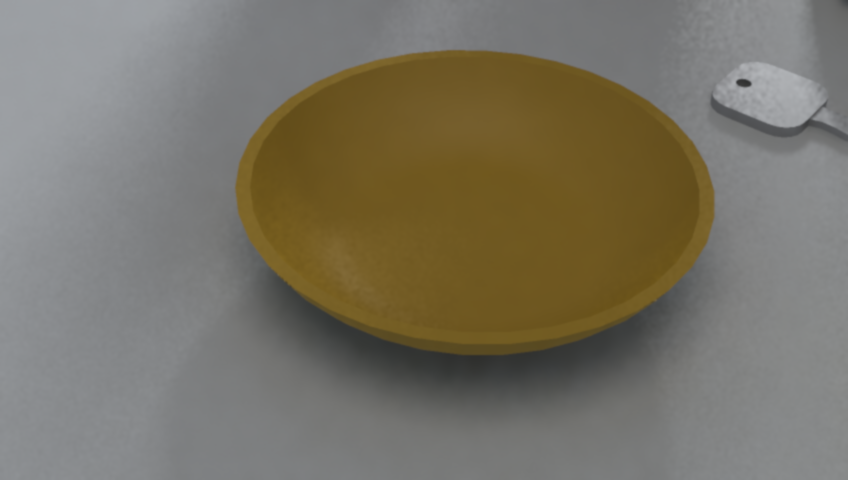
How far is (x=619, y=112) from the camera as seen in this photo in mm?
289

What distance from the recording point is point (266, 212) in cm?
26.3

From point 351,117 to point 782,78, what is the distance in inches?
4.50

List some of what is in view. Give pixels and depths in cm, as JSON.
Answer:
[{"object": "key", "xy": [775, 101], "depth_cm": 32.0}]

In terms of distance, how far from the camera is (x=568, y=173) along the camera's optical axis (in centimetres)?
29.2

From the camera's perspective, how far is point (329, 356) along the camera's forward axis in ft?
0.83

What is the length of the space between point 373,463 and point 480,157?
0.09 meters

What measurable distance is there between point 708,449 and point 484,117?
0.328 feet

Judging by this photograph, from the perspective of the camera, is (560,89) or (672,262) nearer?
(672,262)

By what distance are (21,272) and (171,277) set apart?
0.104ft

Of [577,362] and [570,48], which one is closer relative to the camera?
[577,362]

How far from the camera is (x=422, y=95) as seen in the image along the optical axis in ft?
0.98

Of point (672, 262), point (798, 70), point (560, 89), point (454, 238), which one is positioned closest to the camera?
point (672, 262)

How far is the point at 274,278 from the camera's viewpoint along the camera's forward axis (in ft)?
0.89

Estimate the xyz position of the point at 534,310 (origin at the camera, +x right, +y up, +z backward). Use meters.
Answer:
(0.022, -0.014, -0.260)

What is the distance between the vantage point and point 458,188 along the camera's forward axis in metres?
0.29

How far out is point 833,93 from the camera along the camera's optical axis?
0.33 m

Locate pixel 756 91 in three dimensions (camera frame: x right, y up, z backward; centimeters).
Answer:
(8.4, 3.7, -32.4)
